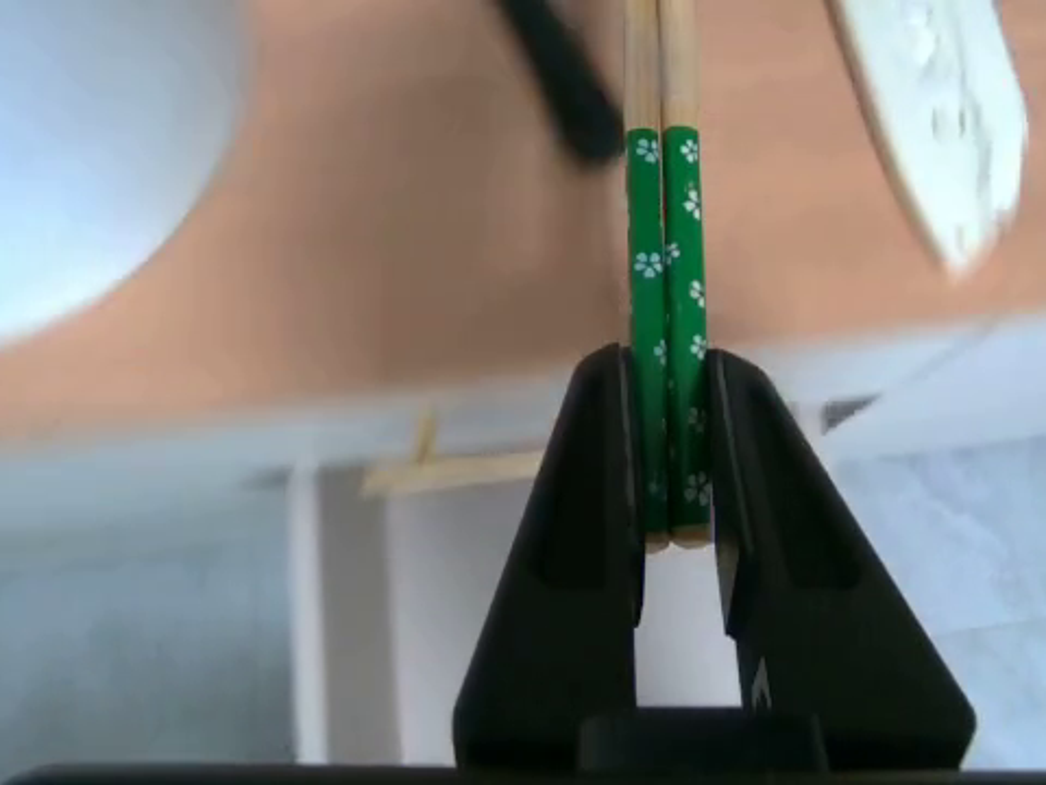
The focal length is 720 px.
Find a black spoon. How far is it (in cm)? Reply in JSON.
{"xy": [554, 88], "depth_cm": 20.7}
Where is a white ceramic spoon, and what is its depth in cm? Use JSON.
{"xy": [929, 110], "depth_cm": 20.5}
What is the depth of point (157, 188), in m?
0.205
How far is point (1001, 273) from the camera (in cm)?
19.5
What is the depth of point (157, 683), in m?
0.911
